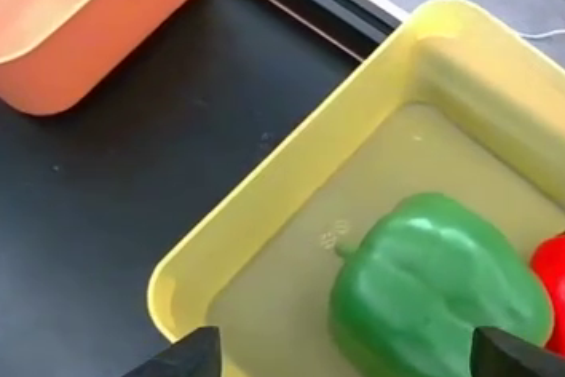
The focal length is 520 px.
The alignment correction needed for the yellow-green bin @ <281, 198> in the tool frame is 0.9 inches to the left and 0.1 inches up.
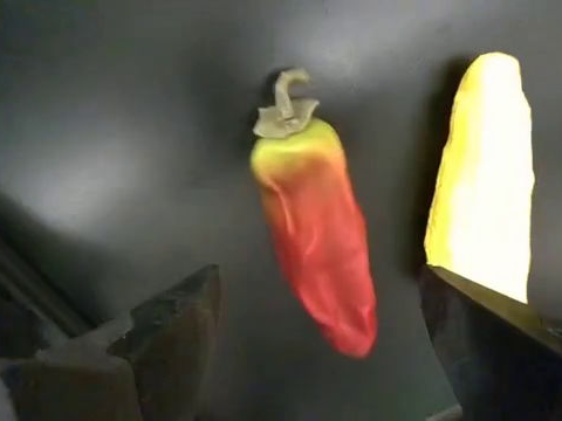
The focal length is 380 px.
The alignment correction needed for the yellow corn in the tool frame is 2.7 inches to the right and 0.4 inches up.
